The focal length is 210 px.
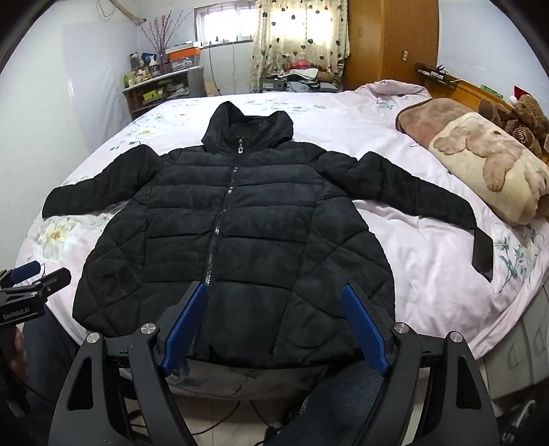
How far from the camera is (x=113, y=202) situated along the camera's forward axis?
0.374m

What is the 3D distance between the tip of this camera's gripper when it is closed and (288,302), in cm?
11.7

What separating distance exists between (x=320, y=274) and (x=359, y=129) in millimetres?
661

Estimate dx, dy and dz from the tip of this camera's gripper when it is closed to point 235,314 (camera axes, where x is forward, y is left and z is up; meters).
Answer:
(0.094, 0.044, -0.058)

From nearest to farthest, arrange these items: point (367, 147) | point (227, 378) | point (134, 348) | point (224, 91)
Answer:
point (134, 348) < point (227, 378) < point (367, 147) < point (224, 91)

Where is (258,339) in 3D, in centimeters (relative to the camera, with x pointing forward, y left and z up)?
(20.3, 1.7, -11.6)

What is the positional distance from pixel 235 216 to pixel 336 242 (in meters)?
0.160

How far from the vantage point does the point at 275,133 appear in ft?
1.647

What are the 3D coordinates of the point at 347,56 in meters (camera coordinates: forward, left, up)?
(1.341, -0.670, 1.587)

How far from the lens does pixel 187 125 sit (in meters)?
0.722

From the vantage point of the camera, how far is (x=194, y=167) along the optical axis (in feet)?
1.428

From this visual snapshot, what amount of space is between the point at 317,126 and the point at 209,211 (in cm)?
55.3

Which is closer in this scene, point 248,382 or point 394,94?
point 248,382

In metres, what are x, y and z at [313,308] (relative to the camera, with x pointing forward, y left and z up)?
(0.224, -0.045, -0.088)

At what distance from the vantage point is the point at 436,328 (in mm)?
214

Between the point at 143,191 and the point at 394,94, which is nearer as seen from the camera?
the point at 143,191

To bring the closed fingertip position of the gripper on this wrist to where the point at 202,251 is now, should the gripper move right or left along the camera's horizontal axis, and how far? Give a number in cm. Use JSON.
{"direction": "left", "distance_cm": 10.0}

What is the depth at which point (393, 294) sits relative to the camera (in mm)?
211

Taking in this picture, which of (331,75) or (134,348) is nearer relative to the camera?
(134,348)

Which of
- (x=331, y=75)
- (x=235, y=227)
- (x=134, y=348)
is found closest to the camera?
(x=134, y=348)

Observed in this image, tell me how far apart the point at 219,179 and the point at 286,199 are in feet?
0.502

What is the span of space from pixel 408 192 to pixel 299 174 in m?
0.240

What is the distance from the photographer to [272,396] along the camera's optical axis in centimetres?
25.8

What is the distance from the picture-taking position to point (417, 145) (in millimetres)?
581

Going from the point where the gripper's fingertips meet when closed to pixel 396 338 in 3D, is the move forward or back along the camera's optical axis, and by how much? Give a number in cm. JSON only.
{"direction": "back", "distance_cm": 6.1}

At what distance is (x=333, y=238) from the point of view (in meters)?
0.289

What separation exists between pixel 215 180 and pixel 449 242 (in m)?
0.494
